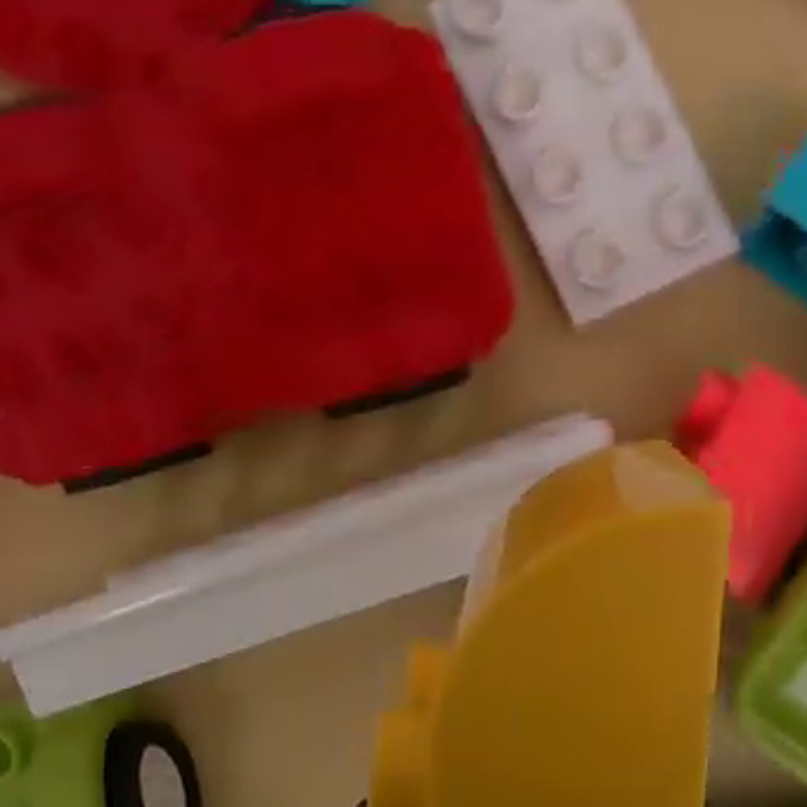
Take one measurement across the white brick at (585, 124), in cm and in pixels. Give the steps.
Actual size ≈ 3.3 cm
Endpoints: (498, 166), (667, 86)
Apparent size = sqrt((667 - 498)^2 + (166 - 86)^2) = 187 px
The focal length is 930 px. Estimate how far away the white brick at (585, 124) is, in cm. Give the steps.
Depth = focal length * actual size / apparent size = 930 * 3.3 / 187 = 16.4 cm
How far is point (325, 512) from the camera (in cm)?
15.2
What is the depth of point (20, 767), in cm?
16.2
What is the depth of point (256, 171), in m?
0.15
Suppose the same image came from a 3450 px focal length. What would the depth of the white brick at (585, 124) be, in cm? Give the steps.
Depth = focal length * actual size / apparent size = 3450 * 3.3 / 187 = 60.9 cm
